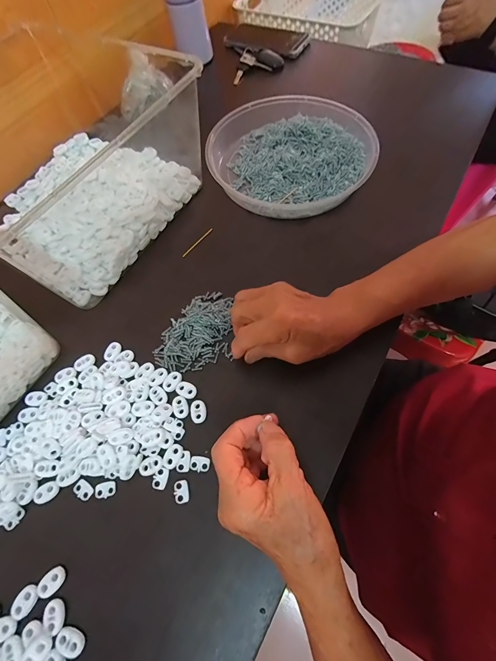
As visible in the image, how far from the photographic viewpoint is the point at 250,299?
0.937 ft

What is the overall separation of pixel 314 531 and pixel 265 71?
0.740 m

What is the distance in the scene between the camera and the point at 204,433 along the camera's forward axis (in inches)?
11.75

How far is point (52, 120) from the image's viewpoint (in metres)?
0.483

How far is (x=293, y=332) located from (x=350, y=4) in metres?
0.947

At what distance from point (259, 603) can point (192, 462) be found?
0.121m

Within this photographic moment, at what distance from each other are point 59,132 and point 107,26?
0.666ft

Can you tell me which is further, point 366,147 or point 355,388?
point 366,147

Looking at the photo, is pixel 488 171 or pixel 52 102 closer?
pixel 52 102

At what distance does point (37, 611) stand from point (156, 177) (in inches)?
18.76

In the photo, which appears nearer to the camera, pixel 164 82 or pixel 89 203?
pixel 89 203

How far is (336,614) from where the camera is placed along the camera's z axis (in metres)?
0.194

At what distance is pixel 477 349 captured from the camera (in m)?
0.638

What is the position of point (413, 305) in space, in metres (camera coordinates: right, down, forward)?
(0.162, -0.025, 0.296)

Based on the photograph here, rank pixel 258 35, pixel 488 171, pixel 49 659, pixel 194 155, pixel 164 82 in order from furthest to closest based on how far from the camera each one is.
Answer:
pixel 488 171
pixel 258 35
pixel 164 82
pixel 194 155
pixel 49 659

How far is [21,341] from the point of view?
0.318 meters

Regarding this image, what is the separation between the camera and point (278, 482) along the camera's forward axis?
0.201 meters

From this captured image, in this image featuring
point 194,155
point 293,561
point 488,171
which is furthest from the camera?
point 488,171

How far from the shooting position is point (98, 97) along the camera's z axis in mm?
529

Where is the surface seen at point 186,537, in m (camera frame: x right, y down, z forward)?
(-0.054, 0.182, 0.265)

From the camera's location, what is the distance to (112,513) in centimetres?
27.2

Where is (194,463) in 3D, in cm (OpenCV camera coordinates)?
(-5.1, 12.6, 28.5)

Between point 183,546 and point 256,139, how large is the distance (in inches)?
21.38
